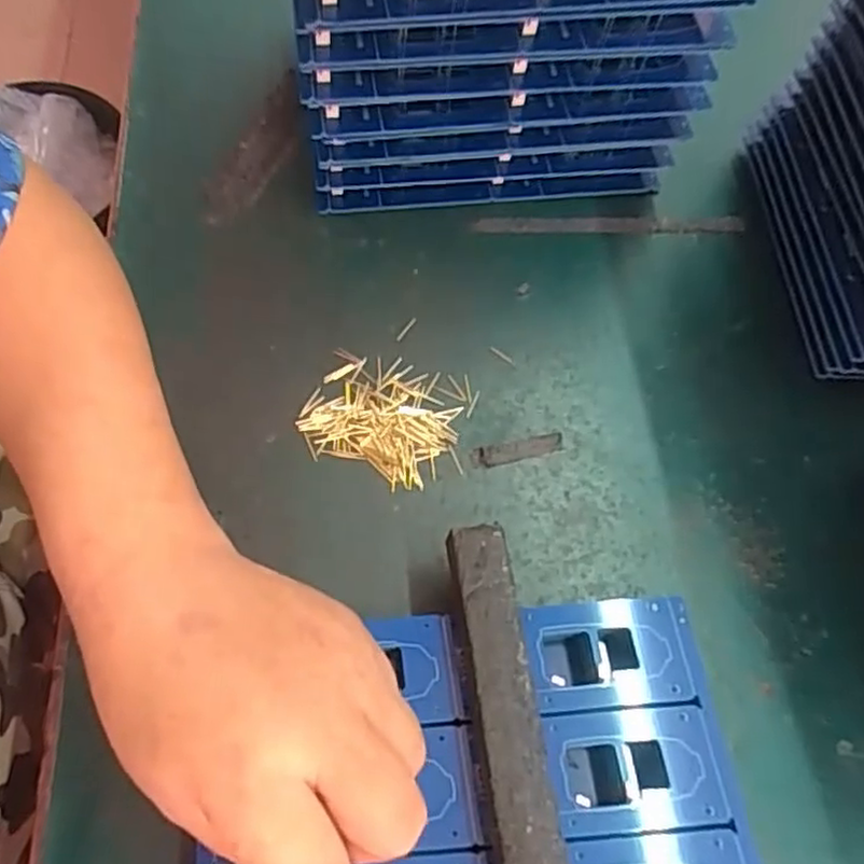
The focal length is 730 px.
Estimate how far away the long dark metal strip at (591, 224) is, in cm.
40.4
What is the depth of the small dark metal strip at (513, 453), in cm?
34.1
